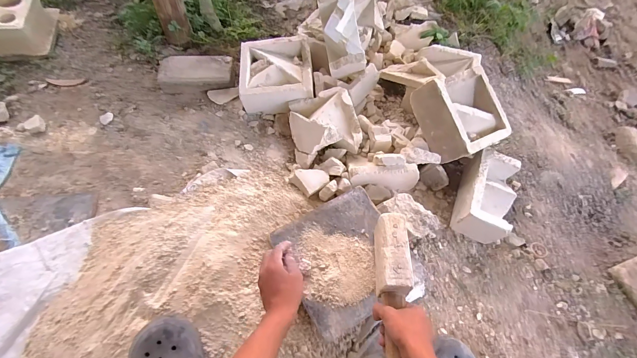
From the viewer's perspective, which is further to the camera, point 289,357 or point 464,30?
point 464,30

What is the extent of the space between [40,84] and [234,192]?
773mm

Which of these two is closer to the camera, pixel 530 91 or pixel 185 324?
pixel 185 324

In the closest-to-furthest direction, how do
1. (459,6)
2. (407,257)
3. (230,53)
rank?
(407,257), (230,53), (459,6)

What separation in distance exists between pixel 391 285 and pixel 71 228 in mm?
705

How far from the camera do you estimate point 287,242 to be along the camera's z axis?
583 millimetres

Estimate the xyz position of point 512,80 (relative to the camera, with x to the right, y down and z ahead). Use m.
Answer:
(0.638, -0.326, 1.002)

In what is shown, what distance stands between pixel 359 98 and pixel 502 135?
1.260 feet

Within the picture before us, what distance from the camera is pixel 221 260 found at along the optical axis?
23.78 inches

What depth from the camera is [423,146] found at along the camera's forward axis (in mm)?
778

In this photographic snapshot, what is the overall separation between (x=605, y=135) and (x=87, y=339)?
5.467ft

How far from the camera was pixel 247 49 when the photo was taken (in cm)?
87.1

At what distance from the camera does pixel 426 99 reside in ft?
2.450

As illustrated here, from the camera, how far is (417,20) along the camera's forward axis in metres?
1.114

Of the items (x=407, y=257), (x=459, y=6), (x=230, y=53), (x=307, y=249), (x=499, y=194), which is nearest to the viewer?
(x=407, y=257)

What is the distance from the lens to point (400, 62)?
0.989m

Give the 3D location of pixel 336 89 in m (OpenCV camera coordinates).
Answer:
(0.049, -0.238, 0.809)

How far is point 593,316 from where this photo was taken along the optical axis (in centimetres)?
65.2

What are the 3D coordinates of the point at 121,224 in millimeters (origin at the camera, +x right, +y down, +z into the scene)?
(-449, 103, 695)

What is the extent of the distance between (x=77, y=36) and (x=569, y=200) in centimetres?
160.4

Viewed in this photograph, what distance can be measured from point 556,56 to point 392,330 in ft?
5.129

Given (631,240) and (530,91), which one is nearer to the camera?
(631,240)

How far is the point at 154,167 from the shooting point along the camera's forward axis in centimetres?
79.7
